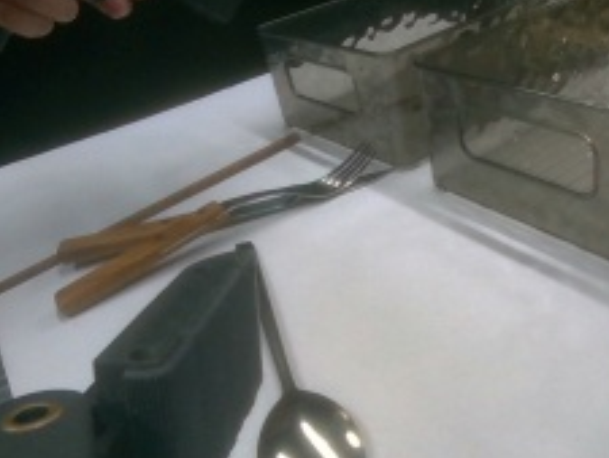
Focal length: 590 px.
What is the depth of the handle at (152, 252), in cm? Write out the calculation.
True span ≈ 9.8 cm
Endpoints: (58, 308), (224, 211)
Span in the image = √((224 - 58)² + (308 - 211)²) = 192 px
Depth = focal length × true span / span in the image = 590 × 9.8 / 192 = 30.1 cm
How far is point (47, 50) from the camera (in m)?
0.990
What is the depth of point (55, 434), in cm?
5.9
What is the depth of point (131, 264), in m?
0.312
